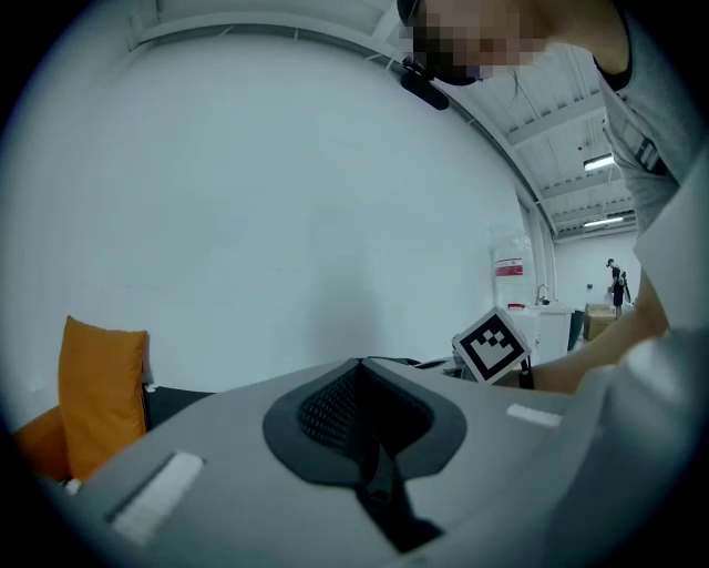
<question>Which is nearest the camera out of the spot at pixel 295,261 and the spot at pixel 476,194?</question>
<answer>spot at pixel 295,261</answer>
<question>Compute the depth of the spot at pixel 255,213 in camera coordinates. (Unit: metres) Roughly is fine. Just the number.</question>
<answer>0.43</answer>
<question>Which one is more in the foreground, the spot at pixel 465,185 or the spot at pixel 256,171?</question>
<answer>spot at pixel 256,171</answer>
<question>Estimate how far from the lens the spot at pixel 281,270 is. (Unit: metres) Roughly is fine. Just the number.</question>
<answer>0.45</answer>
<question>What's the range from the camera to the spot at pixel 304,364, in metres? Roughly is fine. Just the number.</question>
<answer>0.45</answer>
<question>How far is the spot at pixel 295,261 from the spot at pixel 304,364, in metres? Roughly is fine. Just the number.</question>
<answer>0.30</answer>
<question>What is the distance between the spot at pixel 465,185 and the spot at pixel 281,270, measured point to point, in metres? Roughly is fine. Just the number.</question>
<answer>1.17</answer>
